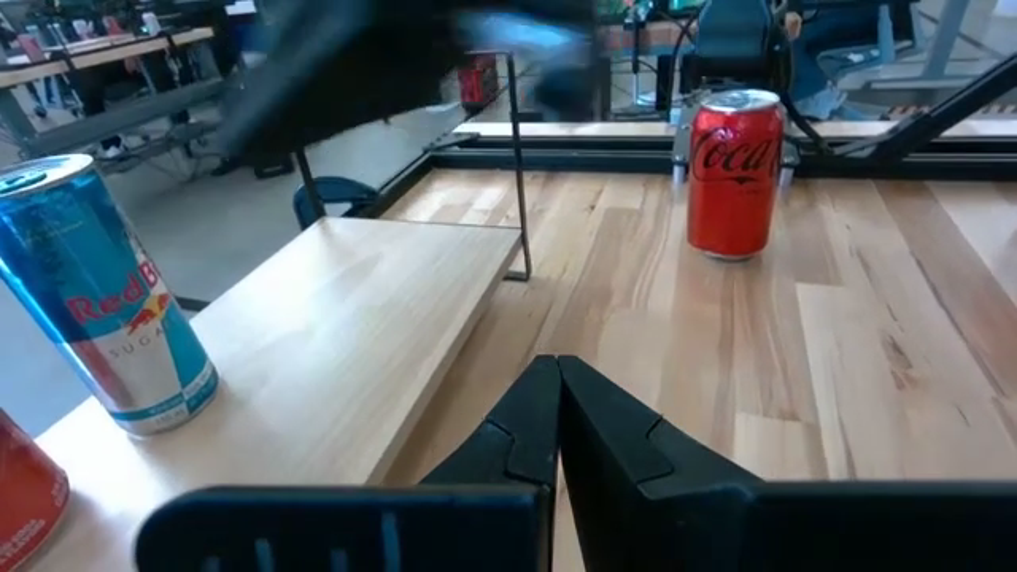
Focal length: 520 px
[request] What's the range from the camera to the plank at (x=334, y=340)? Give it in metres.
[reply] 0.319 metres
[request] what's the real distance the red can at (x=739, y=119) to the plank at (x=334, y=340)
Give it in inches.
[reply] 12.3 inches
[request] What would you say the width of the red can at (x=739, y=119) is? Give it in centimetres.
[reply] 6.3 centimetres
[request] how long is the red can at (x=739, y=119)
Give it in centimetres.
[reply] 12.8 centimetres
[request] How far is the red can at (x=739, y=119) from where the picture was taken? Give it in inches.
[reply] 14.1 inches
